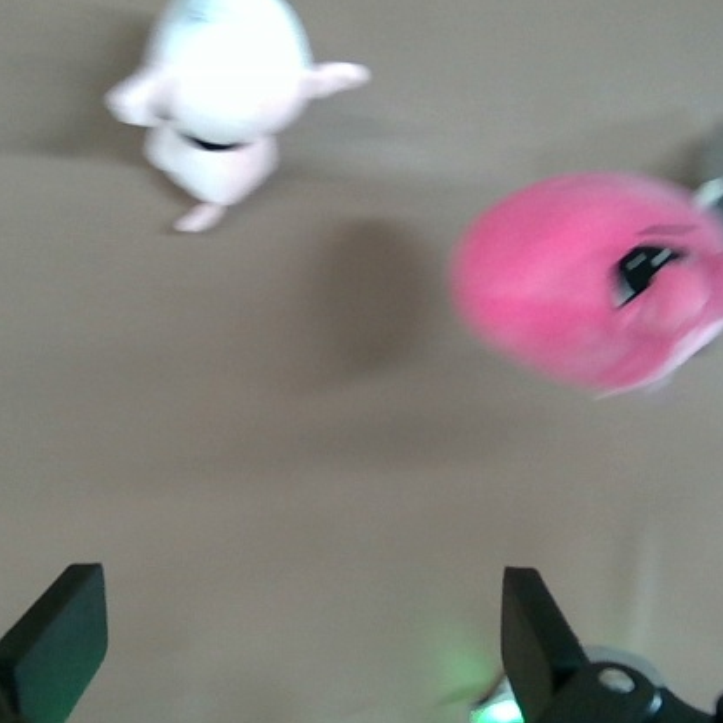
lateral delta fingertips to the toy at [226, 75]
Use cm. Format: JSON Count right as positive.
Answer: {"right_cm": -6.4}
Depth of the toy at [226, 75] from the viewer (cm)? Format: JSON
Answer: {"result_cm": 41.6}
